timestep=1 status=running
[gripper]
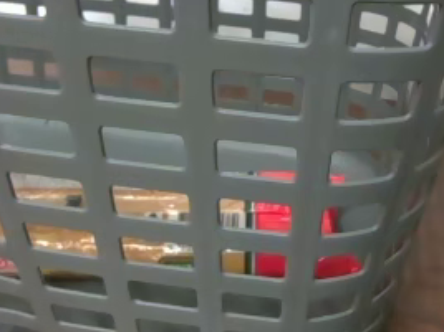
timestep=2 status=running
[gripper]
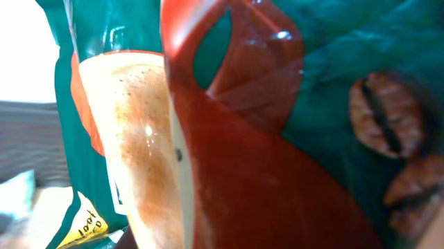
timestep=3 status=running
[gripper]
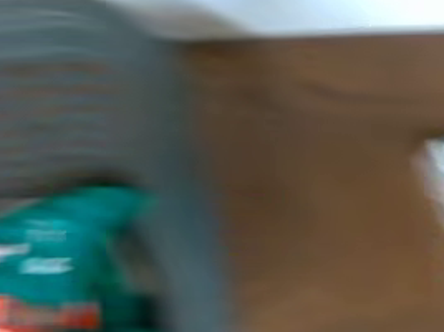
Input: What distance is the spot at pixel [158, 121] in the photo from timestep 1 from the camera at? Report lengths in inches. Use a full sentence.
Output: Seen from the camera, the spot at pixel [158, 121] in the photo from timestep 1 lies at a depth of 6.3 inches.
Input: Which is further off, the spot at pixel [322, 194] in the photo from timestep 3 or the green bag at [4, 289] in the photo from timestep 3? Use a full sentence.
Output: Checking the spot at pixel [322, 194] in the photo from timestep 3 against the green bag at [4, 289] in the photo from timestep 3, the farther from the camera turns out to be the spot at pixel [322, 194] in the photo from timestep 3.
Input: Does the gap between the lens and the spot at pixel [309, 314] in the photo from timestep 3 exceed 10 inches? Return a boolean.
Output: true
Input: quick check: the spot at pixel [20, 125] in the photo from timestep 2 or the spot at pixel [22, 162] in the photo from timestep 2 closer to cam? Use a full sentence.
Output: Out of the spot at pixel [20, 125] in the photo from timestep 2 and the spot at pixel [22, 162] in the photo from timestep 2, closest to the camera is the spot at pixel [20, 125] in the photo from timestep 2.
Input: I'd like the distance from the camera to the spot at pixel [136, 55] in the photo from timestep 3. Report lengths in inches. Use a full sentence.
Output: The camera sees the spot at pixel [136, 55] in the photo from timestep 3 at a depth of 12.7 inches.
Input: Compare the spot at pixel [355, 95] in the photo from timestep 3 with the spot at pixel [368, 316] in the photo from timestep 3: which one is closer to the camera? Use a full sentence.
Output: Of the spot at pixel [355, 95] in the photo from timestep 3 and the spot at pixel [368, 316] in the photo from timestep 3, the lower depth value goes to the spot at pixel [368, 316] in the photo from timestep 3.
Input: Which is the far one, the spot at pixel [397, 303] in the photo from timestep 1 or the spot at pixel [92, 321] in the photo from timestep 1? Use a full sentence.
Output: Of the spot at pixel [397, 303] in the photo from timestep 1 and the spot at pixel [92, 321] in the photo from timestep 1, the one farther from the camera is the spot at pixel [397, 303] in the photo from timestep 1.
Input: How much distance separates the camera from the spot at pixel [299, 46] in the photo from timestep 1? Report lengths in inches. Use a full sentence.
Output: The spot at pixel [299, 46] in the photo from timestep 1 is at a depth of 5.3 inches.
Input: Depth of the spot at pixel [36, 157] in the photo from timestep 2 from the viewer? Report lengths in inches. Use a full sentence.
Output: Along the camera's viewing axis, the spot at pixel [36, 157] in the photo from timestep 2 is 16.4 inches out.
